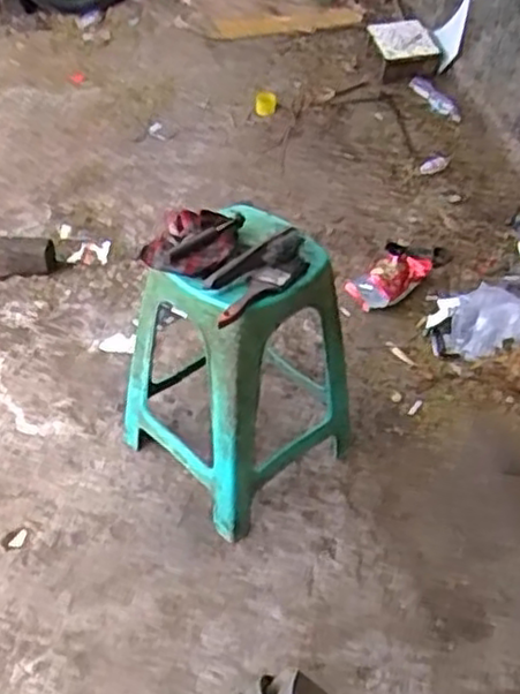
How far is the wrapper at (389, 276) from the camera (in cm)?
193.6
